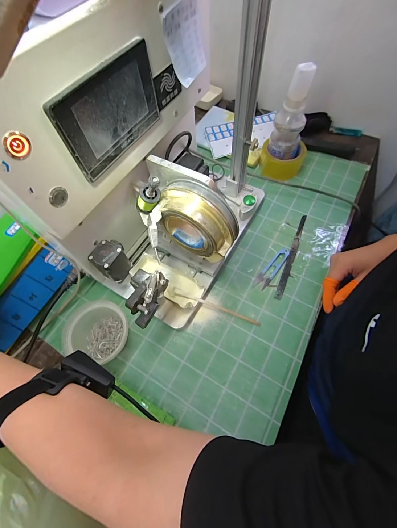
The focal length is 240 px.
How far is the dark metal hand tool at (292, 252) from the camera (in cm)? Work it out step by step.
Edge pixels: (306, 215), (277, 299)
True span across the view ≈ 17.4 cm
Apparent span = √((306 − 277)² + (299 − 215)²) = 89 px
Distance from the camera = focal length × true span ÷ apparent span = 240 × 17.4 ÷ 89 = 46.9 cm
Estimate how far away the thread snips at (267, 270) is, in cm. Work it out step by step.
Edge pixels: (286, 249), (253, 287)
True span across the view ≈ 9.6 cm
Apparent span = √((286 − 253)² + (287 − 249)²) = 50 px
Distance from the camera = focal length × true span ÷ apparent span = 240 × 9.6 ÷ 50 = 46.1 cm
